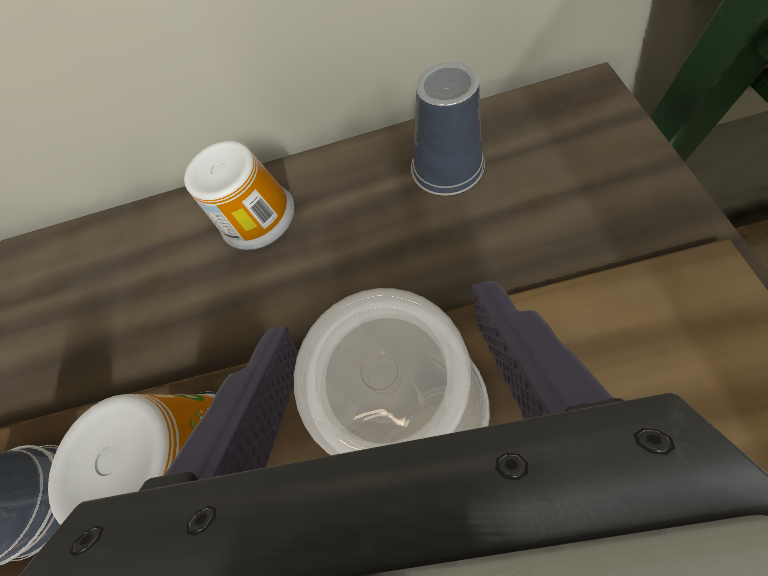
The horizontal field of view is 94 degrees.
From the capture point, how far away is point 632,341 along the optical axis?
0.24 meters

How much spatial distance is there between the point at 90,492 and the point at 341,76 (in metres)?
0.36

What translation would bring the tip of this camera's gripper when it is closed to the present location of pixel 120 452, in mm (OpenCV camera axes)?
(-123, 61, 15)

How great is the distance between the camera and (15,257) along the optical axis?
0.38 m

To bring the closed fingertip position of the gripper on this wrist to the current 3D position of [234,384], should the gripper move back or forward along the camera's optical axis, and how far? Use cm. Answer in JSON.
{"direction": "back", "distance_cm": 3.5}

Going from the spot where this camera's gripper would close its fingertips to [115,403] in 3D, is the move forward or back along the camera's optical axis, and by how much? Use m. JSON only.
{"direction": "forward", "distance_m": 0.024}

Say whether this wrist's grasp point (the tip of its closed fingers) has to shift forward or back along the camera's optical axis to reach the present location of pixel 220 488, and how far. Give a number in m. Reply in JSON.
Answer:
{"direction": "back", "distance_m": 0.089}

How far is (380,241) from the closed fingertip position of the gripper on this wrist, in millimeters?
175

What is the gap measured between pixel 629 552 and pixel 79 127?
0.46 meters

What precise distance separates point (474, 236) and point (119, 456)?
10.73 inches

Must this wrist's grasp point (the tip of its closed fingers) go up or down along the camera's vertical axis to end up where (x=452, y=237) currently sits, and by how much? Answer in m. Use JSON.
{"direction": "up", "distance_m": 0.060}

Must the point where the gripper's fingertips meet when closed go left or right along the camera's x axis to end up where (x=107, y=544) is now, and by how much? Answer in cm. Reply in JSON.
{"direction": "left", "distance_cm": 4.5}

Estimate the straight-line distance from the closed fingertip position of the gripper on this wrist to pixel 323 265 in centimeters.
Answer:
17.8

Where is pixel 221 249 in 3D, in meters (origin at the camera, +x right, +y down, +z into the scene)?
(-0.156, -0.037, 0.343)

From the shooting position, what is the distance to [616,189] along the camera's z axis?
0.985 ft

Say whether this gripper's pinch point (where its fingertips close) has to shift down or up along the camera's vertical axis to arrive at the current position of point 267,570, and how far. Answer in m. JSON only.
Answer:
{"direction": "down", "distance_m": 0.022}

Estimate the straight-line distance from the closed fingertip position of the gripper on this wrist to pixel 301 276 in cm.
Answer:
18.2

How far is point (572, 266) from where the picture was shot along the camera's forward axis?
0.28 metres

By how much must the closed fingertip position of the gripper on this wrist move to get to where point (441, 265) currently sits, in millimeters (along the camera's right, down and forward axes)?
(49, -35, 147)

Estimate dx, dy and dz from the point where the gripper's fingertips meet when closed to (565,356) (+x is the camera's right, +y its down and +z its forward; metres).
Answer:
(0.047, 0.002, -0.060)
